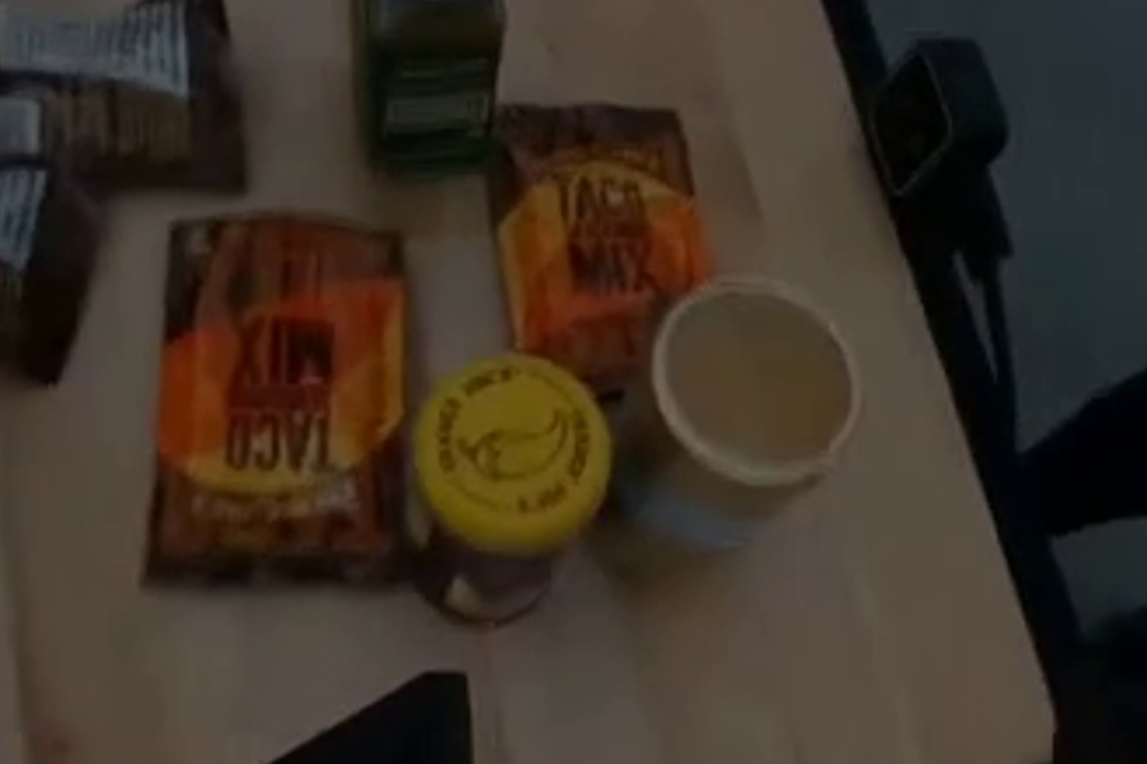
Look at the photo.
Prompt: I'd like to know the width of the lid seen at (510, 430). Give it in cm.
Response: roughly 4.7 cm

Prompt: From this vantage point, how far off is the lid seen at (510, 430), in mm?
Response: roughly 278 mm

